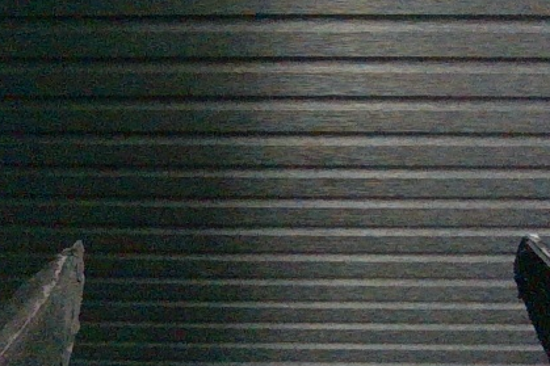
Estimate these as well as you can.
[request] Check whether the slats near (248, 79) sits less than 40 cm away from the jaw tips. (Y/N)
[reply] Y.
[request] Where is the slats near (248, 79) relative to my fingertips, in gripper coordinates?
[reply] 1.0 cm to the left / 4.8 cm down / 19.6 cm forward.
